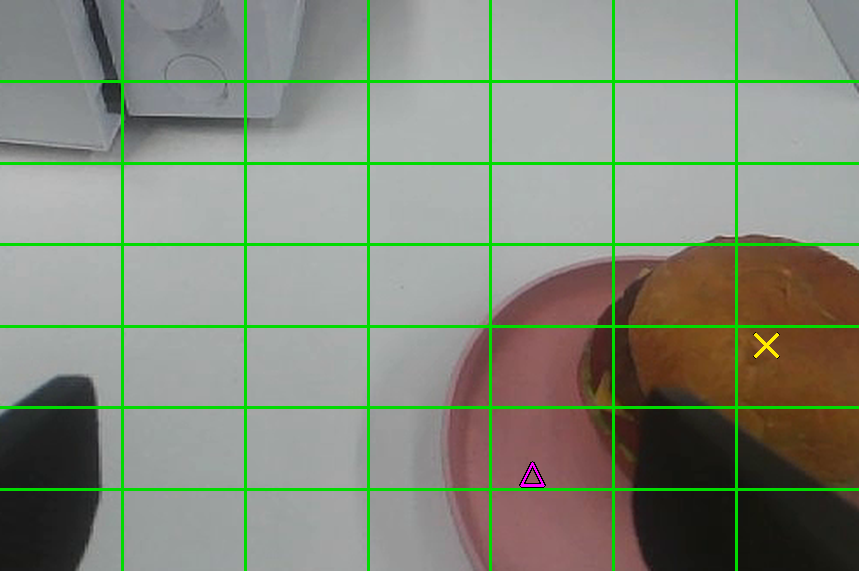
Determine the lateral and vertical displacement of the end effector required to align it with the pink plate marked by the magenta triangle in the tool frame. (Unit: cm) 6.8 cm to the right / 15.6 cm down
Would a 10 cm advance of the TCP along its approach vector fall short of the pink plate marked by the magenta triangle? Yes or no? yes
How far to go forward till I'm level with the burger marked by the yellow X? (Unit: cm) 15.8 cm
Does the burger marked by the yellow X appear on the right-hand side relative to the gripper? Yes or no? yes
